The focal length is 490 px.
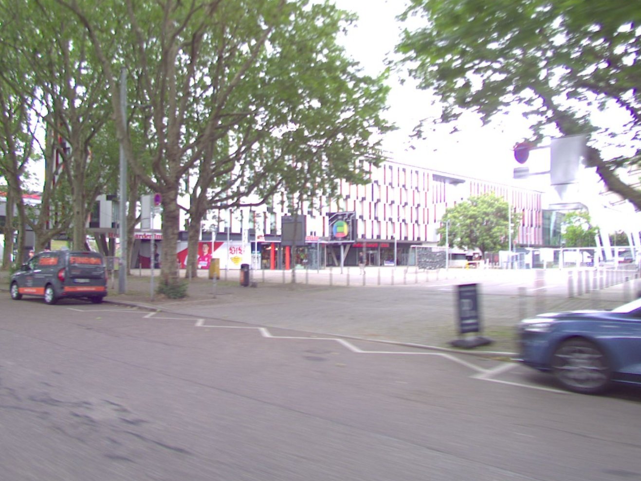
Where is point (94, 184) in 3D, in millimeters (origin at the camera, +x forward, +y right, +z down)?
(42648, -20535, -4984)

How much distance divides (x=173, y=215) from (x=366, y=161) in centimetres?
1067

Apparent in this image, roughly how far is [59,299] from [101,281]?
142 centimetres

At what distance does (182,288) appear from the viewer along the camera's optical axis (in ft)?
55.7

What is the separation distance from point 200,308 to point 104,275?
3777 millimetres

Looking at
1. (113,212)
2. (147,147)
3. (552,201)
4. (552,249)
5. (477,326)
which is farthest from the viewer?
(552,249)

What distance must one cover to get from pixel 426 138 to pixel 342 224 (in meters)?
24.0

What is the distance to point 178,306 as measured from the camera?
15.4 m

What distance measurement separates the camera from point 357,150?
25.7 meters

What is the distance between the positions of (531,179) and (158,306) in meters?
11.2

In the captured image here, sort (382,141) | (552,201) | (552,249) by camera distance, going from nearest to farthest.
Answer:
(552,201) < (382,141) < (552,249)

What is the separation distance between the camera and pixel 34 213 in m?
47.6

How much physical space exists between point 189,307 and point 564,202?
11.0m

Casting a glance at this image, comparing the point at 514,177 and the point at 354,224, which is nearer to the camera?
the point at 514,177

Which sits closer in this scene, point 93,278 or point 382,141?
point 93,278

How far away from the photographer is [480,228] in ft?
239

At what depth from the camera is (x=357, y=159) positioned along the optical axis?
77.7 ft

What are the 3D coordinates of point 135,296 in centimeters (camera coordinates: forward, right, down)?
(1906, -751, 218)

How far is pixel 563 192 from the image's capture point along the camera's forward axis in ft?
28.5

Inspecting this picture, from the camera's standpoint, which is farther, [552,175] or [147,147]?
[147,147]

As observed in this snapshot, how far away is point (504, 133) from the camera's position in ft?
75.6

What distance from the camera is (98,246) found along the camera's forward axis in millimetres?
57258

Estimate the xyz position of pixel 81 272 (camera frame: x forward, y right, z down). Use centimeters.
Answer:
(1538, -787, 104)
